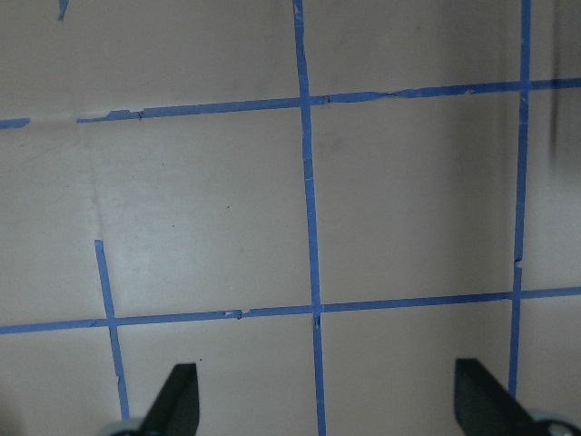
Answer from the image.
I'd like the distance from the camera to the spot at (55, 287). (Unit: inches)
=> ~19 in
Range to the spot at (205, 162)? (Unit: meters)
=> ~0.47 m
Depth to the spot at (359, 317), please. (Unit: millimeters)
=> ~508 mm
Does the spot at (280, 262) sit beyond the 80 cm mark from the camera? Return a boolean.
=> false
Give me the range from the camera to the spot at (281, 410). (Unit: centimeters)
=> ~53 cm
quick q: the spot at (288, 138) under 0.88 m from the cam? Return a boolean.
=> true
